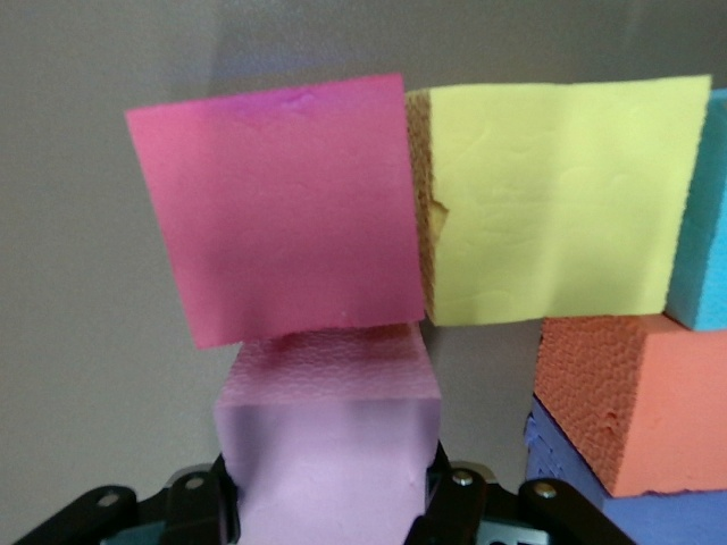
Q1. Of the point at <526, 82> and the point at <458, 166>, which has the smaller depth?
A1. Closer: the point at <458, 166>

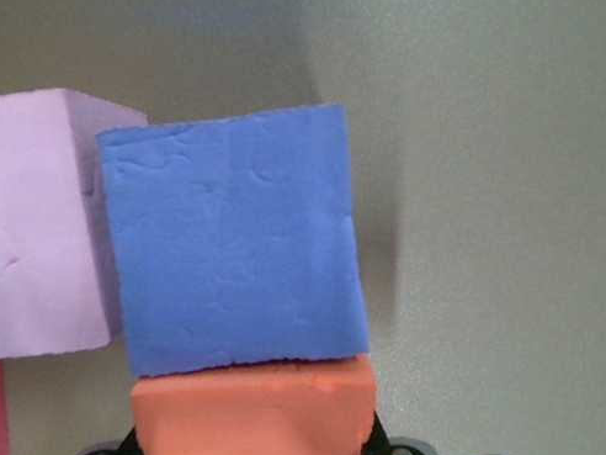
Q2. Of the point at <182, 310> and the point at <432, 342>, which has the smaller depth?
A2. Closer: the point at <182, 310>

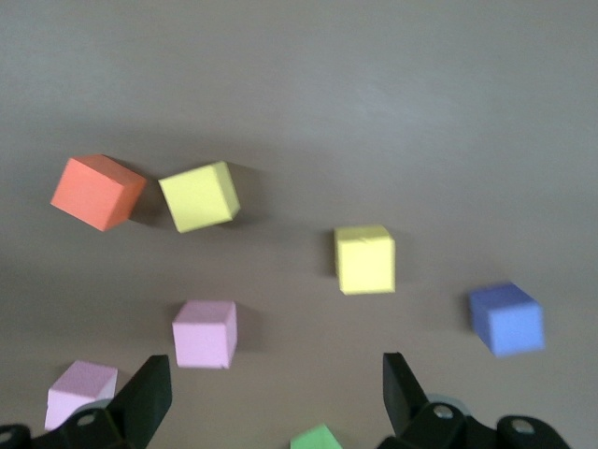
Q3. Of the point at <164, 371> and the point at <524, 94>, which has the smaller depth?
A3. Closer: the point at <164, 371>

